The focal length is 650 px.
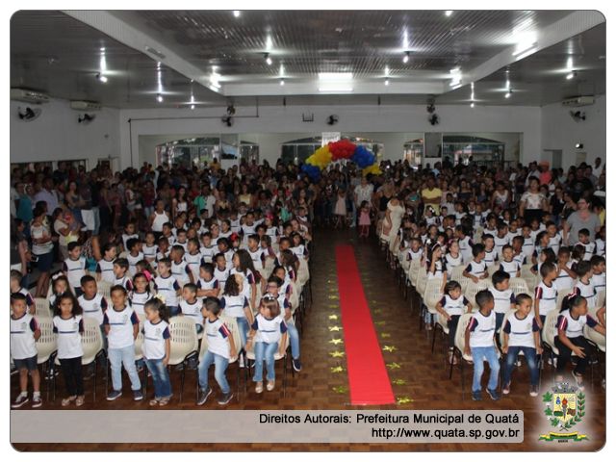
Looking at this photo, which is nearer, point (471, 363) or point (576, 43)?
point (471, 363)

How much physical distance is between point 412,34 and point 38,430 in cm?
706

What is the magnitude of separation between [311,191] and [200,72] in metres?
3.88

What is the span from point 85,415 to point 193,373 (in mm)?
1337

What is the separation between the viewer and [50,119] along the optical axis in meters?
15.2

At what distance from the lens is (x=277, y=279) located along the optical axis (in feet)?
21.8

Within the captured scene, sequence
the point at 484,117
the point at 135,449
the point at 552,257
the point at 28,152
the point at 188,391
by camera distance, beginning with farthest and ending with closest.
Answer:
the point at 484,117 → the point at 28,152 → the point at 552,257 → the point at 188,391 → the point at 135,449

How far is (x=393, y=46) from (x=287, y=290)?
5199 millimetres

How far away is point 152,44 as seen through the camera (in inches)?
378

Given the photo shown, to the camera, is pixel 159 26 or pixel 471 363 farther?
pixel 159 26

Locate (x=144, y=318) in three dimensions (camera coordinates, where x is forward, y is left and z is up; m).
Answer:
(6.42, 1.62, -0.87)

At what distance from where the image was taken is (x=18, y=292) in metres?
5.98

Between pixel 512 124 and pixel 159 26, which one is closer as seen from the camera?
pixel 159 26

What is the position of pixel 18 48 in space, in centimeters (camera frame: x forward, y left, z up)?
(843, 378, 238)

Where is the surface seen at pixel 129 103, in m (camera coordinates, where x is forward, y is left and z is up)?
(18.22, 5.04, 3.60)

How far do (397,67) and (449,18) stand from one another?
495 cm

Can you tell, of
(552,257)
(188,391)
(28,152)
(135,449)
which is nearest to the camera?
(135,449)

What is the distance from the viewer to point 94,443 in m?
5.27

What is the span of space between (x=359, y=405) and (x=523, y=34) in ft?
20.8

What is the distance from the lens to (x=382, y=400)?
238 inches

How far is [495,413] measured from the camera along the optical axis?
574 centimetres

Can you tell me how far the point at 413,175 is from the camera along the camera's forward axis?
16.0 meters

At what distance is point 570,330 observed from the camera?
613 centimetres
